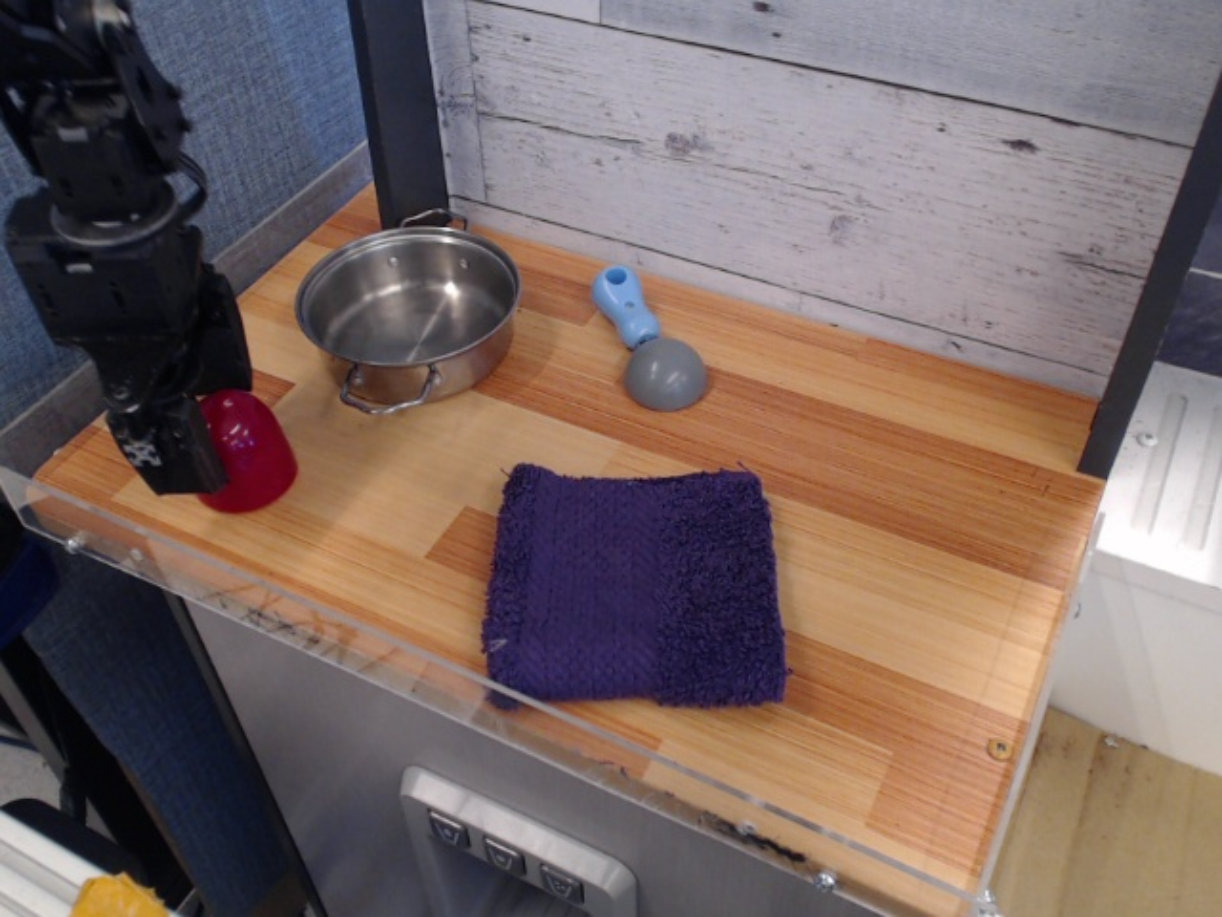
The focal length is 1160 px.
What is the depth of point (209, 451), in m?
0.430
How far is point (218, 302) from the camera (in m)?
0.452
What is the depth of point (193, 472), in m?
0.439
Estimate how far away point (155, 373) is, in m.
0.397
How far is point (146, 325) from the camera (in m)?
0.407
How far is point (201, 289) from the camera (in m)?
0.452
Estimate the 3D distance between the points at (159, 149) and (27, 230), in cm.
5.5
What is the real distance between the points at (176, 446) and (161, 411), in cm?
1.6
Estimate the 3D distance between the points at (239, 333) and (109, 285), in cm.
8.2
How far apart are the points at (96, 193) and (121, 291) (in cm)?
3.7
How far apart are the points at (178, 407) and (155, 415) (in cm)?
0.8
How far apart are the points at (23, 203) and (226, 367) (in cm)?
10.7
